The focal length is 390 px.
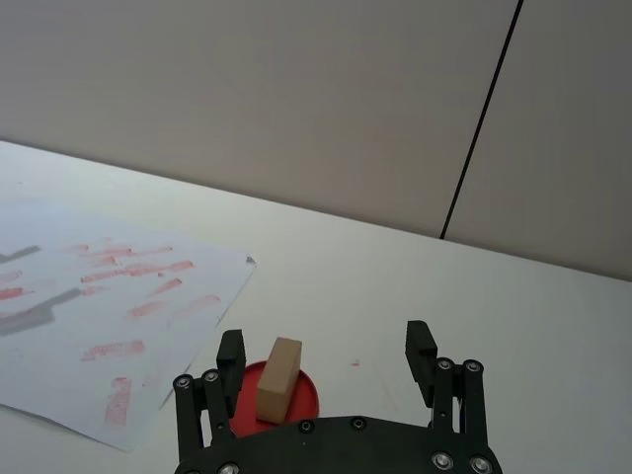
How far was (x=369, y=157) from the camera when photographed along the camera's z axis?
1.577 ft

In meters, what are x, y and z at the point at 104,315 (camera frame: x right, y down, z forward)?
(-0.185, 0.068, 0.333)

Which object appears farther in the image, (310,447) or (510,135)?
(510,135)

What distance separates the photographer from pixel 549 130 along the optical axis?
0.428m

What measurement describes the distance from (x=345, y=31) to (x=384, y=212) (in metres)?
0.220

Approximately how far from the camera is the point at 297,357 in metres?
0.272

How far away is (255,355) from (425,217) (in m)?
0.288

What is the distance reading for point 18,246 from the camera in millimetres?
386

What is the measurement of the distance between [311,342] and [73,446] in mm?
184

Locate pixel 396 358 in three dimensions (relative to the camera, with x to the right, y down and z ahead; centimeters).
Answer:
(6.8, 10.7, 33.8)

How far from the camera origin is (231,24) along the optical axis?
444 mm

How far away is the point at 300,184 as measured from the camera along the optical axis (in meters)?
0.516

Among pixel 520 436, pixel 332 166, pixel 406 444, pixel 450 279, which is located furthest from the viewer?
pixel 332 166

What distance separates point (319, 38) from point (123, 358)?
0.377 metres

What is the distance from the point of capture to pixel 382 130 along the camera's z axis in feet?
1.521

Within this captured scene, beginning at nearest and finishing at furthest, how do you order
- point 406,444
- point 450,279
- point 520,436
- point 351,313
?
point 406,444, point 520,436, point 351,313, point 450,279

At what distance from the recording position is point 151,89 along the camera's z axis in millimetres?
499

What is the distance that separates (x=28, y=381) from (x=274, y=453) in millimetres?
271

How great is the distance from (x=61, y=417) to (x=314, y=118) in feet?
1.253

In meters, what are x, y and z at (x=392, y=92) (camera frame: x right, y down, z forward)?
(0.085, -0.165, 0.442)

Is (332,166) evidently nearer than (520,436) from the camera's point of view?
No

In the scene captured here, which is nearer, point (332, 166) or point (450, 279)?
point (450, 279)

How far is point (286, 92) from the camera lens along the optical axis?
46.6 cm
